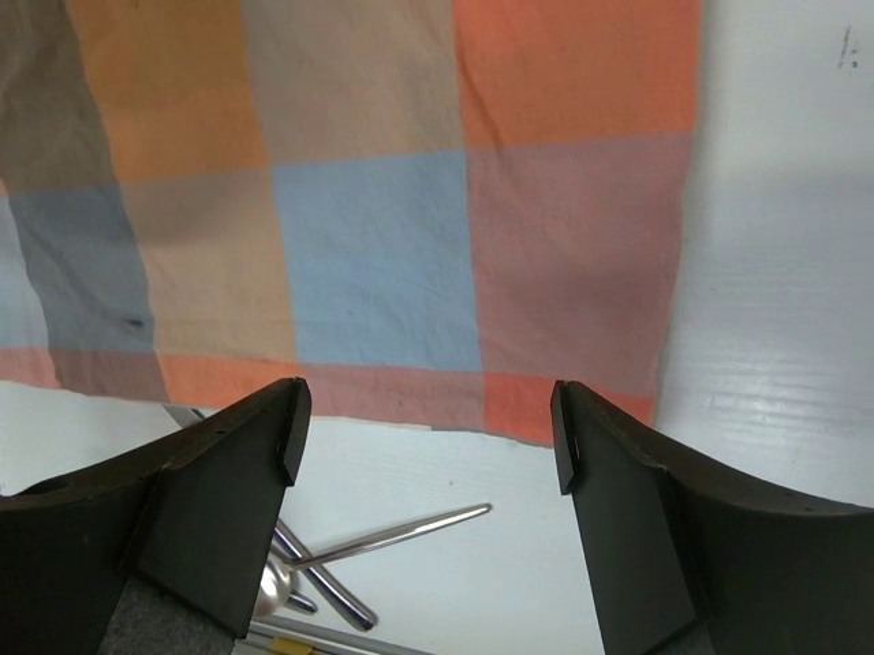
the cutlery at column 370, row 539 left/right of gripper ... left
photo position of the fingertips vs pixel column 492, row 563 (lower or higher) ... higher
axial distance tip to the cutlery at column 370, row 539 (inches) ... 1.2
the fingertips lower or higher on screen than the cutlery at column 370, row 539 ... higher
